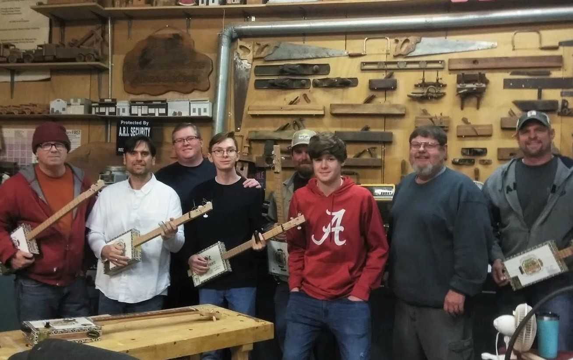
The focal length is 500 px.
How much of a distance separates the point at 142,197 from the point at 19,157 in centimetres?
297

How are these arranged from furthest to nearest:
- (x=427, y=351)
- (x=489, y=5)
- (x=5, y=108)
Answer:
(x=5, y=108), (x=489, y=5), (x=427, y=351)

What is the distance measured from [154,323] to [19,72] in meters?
3.92

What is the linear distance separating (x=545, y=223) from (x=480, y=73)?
6.45 ft

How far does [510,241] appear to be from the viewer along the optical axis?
2.55m

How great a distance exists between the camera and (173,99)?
15.0 feet

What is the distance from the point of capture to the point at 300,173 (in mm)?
2980

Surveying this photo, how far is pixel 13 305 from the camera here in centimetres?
360

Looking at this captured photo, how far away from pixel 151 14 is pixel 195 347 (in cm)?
364

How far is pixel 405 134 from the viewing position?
14.0 ft

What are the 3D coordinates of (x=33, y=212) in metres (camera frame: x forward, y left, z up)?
(2.66, 1.34, -0.17)

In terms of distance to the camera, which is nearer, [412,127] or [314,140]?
[314,140]

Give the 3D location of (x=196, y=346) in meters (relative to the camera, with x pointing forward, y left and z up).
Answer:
(2.00, 0.36, -0.66)

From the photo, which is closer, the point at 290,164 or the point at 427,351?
the point at 427,351

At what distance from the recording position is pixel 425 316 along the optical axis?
7.80 ft

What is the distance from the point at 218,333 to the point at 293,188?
3.74 ft

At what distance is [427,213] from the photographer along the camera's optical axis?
7.77 feet

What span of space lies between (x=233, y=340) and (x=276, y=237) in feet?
2.75

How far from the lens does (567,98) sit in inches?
157

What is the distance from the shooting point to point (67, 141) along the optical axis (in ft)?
9.09

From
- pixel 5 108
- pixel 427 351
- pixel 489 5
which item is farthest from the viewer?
pixel 5 108

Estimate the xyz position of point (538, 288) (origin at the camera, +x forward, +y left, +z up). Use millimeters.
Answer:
(2473, -1236, -534)

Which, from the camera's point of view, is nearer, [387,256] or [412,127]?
[387,256]
